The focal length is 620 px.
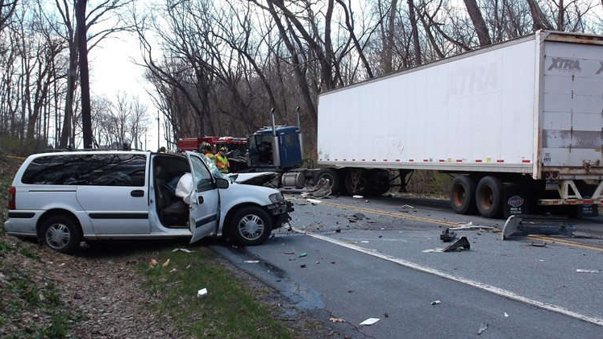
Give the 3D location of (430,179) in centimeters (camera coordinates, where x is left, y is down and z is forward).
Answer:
(-537, 43, 2567)

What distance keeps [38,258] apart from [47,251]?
101 cm

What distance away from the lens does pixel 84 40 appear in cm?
2168

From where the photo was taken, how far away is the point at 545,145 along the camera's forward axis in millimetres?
13735

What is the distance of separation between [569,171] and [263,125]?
4909cm

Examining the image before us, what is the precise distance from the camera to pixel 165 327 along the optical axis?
20.5 ft

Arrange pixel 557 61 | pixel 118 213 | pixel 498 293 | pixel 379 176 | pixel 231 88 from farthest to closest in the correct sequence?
pixel 231 88, pixel 379 176, pixel 557 61, pixel 118 213, pixel 498 293

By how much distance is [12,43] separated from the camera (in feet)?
168

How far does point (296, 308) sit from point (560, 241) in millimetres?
6564

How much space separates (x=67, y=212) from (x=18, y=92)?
61059 mm

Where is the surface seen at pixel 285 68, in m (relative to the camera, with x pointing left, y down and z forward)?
(1.28, -8.33, 51.87)

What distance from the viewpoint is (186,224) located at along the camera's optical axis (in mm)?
10950

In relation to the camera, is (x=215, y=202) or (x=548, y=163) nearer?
(x=215, y=202)

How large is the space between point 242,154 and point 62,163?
26.3 metres

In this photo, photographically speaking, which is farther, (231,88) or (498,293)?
(231,88)

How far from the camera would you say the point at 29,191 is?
33.4 ft

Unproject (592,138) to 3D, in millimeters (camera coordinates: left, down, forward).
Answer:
(-6609, -718, 13925)

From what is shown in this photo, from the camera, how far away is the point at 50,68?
56.4 metres

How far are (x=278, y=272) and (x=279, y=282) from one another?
2.17 ft

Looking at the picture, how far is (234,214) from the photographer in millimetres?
11036

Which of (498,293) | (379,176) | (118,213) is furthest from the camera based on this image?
(379,176)

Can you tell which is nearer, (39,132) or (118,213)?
(118,213)

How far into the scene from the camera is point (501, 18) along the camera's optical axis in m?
29.3
